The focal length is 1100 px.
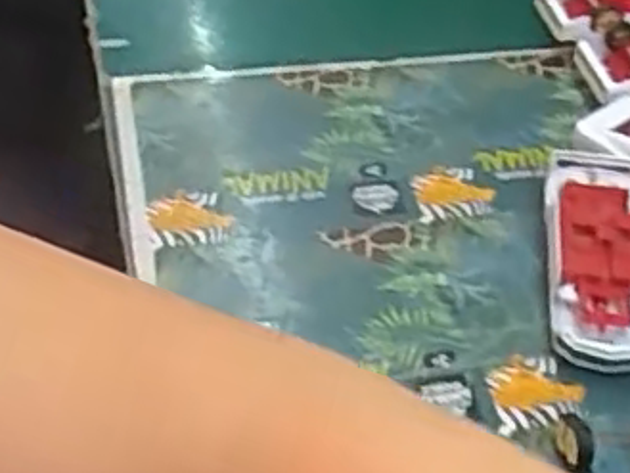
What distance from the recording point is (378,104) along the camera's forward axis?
0.673 m

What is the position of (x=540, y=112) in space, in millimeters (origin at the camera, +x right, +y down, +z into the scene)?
(140, -77, 672)

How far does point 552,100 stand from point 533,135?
0.048m

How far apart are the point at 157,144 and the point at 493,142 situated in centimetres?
19.7

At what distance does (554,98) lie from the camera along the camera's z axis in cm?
69.0

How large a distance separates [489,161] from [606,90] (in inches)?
3.51

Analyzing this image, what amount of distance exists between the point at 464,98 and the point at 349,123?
0.074 m

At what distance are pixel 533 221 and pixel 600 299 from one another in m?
0.077

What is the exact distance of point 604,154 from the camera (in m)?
0.606

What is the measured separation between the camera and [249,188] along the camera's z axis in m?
0.617

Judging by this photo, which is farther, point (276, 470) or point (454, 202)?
point (454, 202)

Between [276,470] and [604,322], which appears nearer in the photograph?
[276,470]

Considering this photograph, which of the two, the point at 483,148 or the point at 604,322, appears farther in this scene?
the point at 483,148

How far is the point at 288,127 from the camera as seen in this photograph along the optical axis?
65.8 centimetres

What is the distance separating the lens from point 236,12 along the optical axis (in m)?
0.908

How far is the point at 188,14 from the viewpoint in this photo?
925mm

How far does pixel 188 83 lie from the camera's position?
0.680m

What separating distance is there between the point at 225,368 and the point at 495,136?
1.434 feet

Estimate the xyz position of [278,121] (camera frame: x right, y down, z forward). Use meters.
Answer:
(-0.021, -0.069, 0.665)

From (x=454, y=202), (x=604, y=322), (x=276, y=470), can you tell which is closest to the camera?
(x=276, y=470)

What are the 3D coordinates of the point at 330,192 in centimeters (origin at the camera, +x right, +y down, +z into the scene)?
(0.9, -2.5, 61.8)

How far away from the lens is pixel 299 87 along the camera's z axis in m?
0.688

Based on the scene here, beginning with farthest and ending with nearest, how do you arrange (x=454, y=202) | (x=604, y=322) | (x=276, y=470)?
(x=454, y=202) → (x=604, y=322) → (x=276, y=470)
